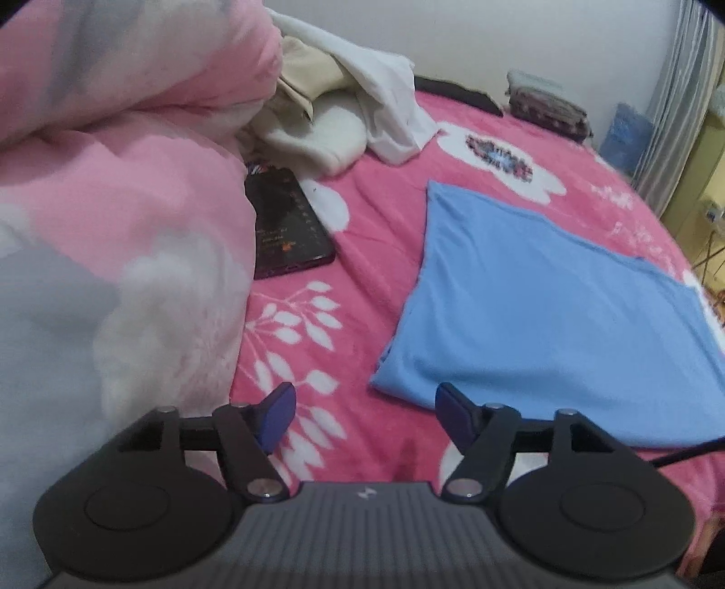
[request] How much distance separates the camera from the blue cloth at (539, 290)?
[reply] 11.3 inches
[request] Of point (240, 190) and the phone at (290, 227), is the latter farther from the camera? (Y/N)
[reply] Y
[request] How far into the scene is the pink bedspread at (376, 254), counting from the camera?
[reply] 11.2 inches
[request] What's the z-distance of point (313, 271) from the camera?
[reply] 10.6 inches
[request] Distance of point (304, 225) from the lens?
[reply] 11.6 inches
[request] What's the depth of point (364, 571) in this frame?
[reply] 1.6 inches
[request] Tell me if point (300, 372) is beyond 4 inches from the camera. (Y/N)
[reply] Y
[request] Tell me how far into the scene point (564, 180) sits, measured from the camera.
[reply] 20.7 inches
